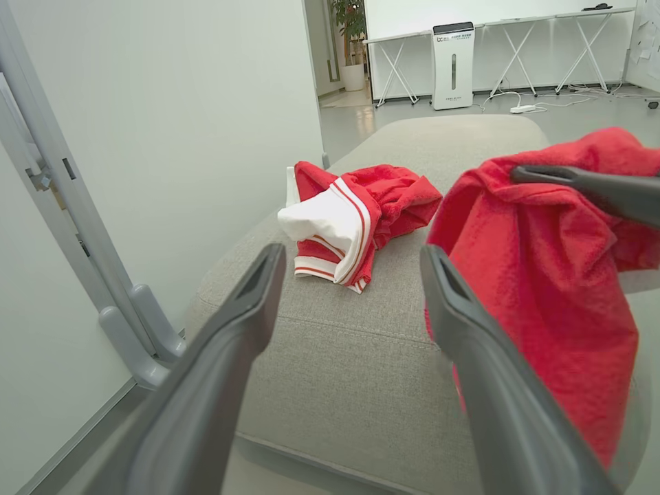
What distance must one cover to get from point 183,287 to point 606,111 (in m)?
2.558

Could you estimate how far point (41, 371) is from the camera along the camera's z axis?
0.506 meters

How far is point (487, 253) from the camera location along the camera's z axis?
162 mm

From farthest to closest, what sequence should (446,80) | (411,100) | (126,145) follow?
(411,100) > (446,80) > (126,145)

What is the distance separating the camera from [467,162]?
0.597m

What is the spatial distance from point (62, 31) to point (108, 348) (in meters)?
0.511

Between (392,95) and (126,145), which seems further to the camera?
(392,95)

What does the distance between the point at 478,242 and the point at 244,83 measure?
2.849ft

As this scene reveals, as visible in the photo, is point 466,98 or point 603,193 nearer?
point 603,193

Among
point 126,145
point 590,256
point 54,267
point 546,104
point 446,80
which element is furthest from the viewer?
point 446,80

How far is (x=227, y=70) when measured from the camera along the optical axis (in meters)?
0.807

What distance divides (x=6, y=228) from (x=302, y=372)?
17.70 inches

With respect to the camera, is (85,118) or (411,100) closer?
(85,118)

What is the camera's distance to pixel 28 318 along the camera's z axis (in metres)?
0.487

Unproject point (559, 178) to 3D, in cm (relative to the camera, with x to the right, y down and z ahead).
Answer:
(10.7, -3.2, 15.1)

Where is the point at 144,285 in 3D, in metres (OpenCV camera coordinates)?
(-0.348, 0.072, 0.645)

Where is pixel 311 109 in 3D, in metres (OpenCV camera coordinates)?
(-0.063, -0.496, 1.205)

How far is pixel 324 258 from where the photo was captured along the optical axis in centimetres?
38.4

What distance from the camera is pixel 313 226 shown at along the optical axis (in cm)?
34.8

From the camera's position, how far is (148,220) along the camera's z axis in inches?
25.69

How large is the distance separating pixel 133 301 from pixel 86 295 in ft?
0.272

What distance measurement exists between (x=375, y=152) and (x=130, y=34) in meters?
0.514

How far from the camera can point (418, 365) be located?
0.311 metres
